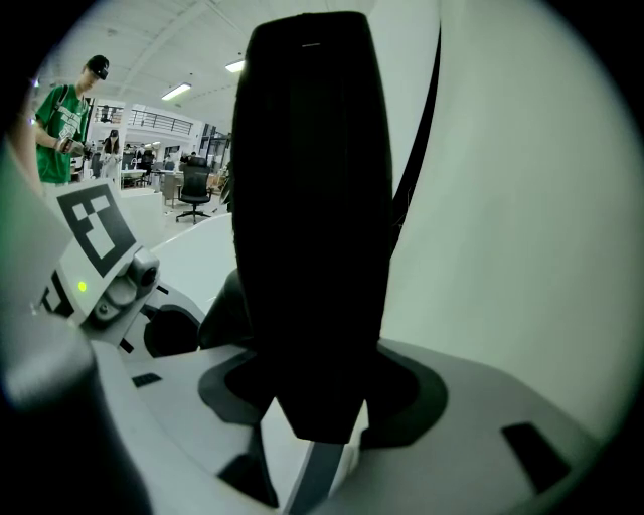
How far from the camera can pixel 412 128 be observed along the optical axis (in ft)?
0.779

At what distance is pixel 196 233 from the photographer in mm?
737

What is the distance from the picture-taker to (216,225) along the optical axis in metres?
0.861

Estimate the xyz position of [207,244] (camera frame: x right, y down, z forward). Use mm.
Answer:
(-708, -82, 808)

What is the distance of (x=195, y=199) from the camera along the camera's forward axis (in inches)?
82.30

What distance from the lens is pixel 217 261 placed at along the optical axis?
0.876m

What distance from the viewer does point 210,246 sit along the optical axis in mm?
827

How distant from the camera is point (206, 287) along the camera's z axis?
0.832 metres

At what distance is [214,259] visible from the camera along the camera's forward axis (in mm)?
859

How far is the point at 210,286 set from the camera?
2.797 ft
